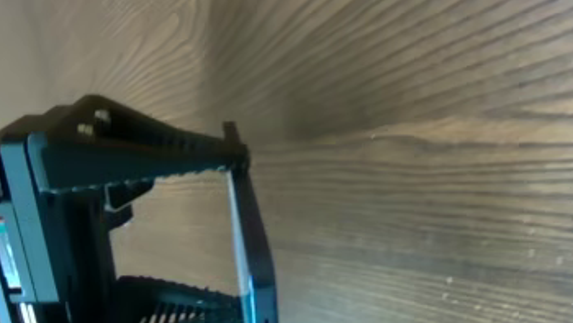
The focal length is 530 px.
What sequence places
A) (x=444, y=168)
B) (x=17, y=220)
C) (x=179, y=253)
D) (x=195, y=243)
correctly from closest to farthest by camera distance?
(x=17, y=220), (x=444, y=168), (x=195, y=243), (x=179, y=253)

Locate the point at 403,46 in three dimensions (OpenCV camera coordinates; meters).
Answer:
(0.058, -0.057, 0.267)

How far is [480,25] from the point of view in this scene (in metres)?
0.230

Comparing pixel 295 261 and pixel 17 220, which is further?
pixel 295 261

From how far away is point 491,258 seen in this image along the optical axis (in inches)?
9.84

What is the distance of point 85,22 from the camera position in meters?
0.645

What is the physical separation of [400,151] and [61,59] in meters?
0.631

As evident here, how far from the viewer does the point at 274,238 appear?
1.350 feet

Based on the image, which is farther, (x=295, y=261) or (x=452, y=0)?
(x=295, y=261)

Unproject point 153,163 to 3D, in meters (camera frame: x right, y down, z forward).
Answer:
(-0.050, 0.001, 0.204)

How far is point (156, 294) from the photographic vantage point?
267mm

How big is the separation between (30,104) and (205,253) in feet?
1.591

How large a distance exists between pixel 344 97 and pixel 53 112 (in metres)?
0.160

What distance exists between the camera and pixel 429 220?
27.7cm

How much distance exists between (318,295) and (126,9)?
0.344 metres

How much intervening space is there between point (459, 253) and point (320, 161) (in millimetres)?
112

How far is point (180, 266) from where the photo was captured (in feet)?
1.943

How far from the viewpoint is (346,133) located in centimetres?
31.6

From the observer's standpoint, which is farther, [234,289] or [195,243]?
[195,243]

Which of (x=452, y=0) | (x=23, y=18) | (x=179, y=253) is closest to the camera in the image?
(x=452, y=0)

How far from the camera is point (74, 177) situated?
0.194 m

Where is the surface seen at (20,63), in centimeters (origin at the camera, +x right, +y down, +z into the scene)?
(-41.0, -15.0, 84.6)

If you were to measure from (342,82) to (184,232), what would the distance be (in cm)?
31.0
